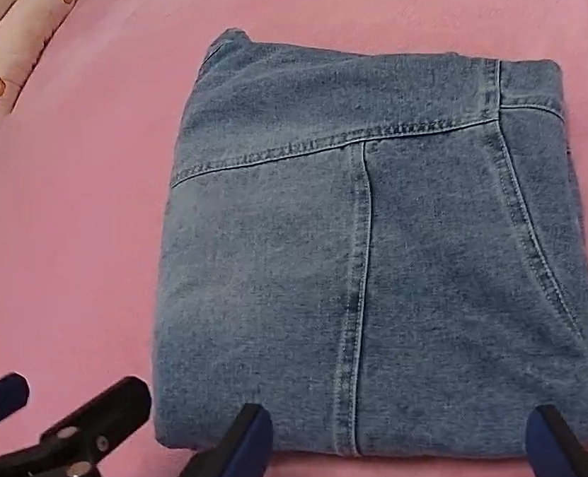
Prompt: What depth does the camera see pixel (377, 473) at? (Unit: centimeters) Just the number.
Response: 20.6

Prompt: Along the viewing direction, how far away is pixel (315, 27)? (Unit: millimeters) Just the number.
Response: 418

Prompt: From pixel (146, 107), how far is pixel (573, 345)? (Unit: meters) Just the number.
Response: 0.517

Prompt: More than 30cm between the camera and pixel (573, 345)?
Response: no

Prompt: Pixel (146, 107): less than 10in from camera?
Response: no

